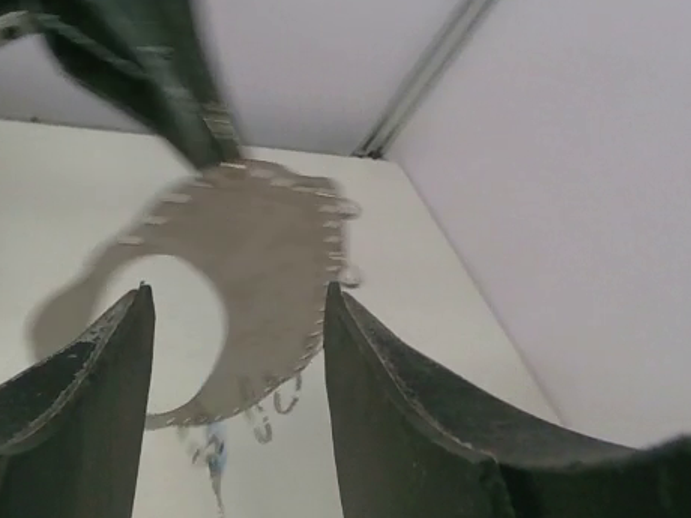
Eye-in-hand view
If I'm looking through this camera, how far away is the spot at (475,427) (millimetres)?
I'd say 81 millimetres.
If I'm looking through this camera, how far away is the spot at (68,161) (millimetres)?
I'd say 675 millimetres.
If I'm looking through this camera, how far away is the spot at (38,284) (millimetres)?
I'd say 561 millimetres.
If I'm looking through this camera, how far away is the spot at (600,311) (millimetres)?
I'd say 801 millimetres.
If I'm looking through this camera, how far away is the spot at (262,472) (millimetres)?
I'd say 569 millimetres.
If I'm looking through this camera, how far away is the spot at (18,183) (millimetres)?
I'd say 620 millimetres.
